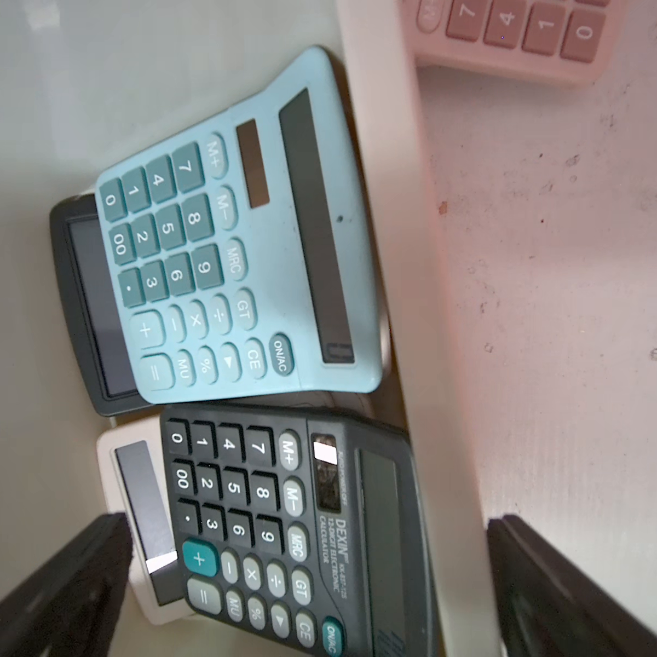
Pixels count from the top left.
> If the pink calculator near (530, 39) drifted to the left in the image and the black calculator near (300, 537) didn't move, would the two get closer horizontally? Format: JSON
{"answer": "yes"}
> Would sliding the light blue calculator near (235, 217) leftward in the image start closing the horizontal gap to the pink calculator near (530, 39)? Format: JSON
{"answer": "no"}
